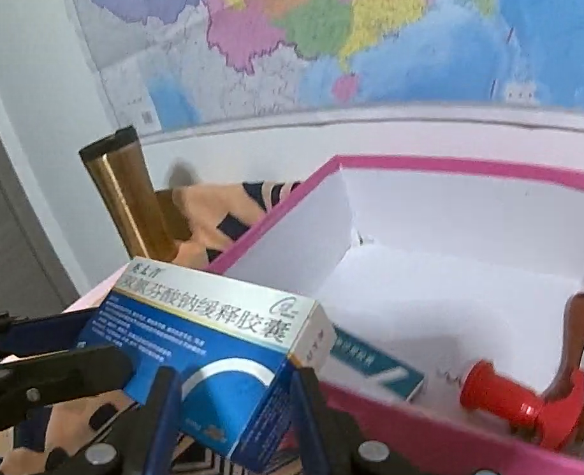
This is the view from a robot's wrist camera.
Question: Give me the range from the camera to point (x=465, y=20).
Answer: 0.289 m.

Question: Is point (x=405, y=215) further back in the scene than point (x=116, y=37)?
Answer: No.

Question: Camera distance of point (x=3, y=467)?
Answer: 0.245 m.

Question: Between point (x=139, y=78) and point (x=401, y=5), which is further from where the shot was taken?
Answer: Point (x=139, y=78).

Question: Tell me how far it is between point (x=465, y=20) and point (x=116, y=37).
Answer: 0.542 m.

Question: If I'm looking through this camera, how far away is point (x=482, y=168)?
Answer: 0.302 m.

